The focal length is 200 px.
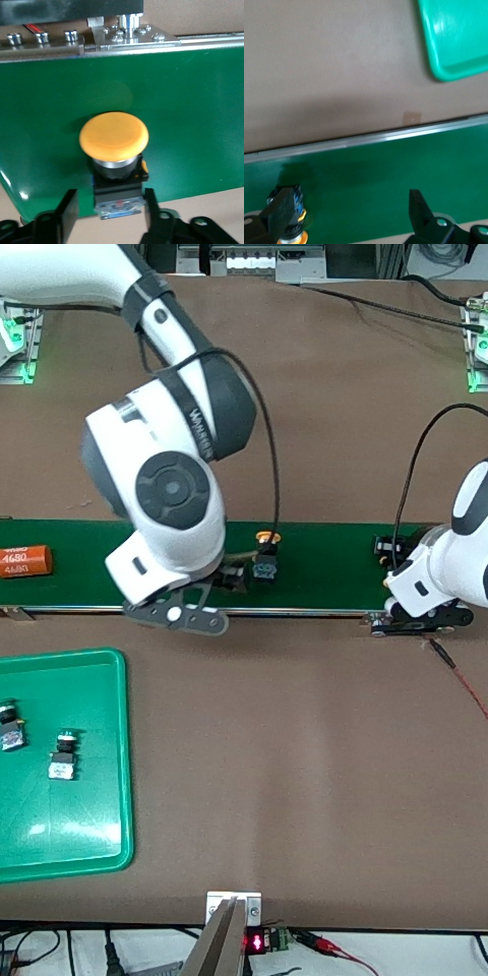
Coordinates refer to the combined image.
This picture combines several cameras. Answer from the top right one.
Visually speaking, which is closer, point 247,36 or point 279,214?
point 279,214

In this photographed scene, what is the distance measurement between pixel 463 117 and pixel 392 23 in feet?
0.602

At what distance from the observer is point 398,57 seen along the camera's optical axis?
0.292 m

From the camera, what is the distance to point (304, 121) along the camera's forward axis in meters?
0.309

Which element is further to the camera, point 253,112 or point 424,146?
point 253,112

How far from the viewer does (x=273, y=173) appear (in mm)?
251

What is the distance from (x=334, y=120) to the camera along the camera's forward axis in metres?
0.310

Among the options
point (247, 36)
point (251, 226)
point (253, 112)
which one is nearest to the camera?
point (251, 226)

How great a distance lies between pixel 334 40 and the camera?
283 mm

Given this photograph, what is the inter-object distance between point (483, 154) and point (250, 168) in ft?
0.994

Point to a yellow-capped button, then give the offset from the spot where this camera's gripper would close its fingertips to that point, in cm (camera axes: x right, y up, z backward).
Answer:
(299, 205), offset (-7.4, -4.5, -8.5)

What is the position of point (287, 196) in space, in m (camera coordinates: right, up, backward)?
(-0.055, -0.053, -0.137)

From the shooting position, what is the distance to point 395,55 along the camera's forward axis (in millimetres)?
291

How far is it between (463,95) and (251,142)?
346 mm

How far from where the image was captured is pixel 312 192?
261 millimetres

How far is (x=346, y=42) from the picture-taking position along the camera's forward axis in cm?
28.4

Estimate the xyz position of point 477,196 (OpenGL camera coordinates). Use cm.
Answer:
(15.7, -10.4, -27.4)
